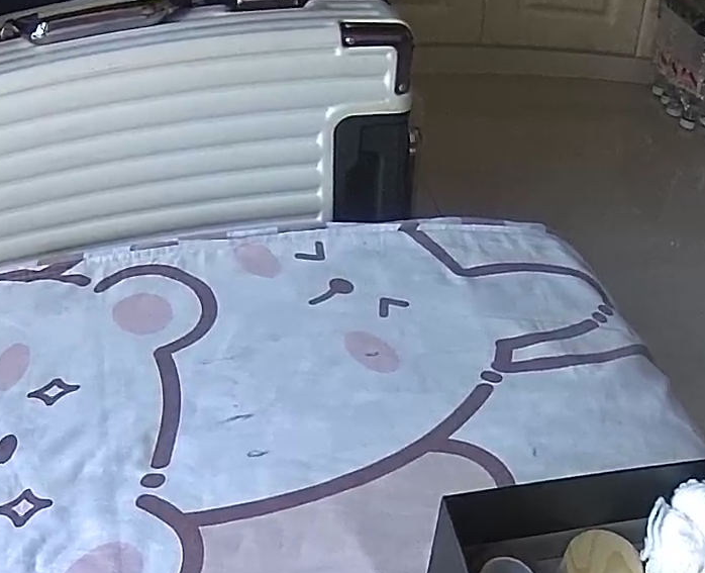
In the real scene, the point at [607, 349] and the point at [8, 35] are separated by fifty-four centimetres, point to point.
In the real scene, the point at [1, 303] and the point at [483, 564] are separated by forty-three centimetres, point to point.
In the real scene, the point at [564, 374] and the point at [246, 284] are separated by twenty-five centimetres, point to point.
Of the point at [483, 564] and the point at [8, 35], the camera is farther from the point at [8, 35].
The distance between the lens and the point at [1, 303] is fifty-seven centimetres.
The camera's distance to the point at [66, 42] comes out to fifty-five centimetres.
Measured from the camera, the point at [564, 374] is fifty-one centimetres away.
